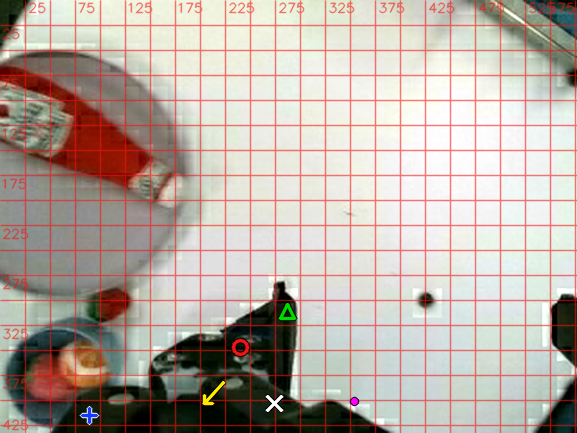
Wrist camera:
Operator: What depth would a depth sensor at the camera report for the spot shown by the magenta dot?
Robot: 53.7 centimeters
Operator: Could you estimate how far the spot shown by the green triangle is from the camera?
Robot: 14.3 centimeters
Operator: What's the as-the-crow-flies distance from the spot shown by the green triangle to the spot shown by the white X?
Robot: 4.7 centimeters
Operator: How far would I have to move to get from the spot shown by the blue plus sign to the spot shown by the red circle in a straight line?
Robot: 3.8 centimeters
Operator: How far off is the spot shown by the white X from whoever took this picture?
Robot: 9.6 centimeters
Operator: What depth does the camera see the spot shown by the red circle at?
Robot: 12.4 centimeters
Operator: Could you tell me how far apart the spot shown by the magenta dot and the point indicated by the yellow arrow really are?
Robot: 46.4 centimeters
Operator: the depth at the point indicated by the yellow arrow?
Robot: 10.3 centimeters
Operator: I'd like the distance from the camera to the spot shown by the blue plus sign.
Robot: 9.4 centimeters
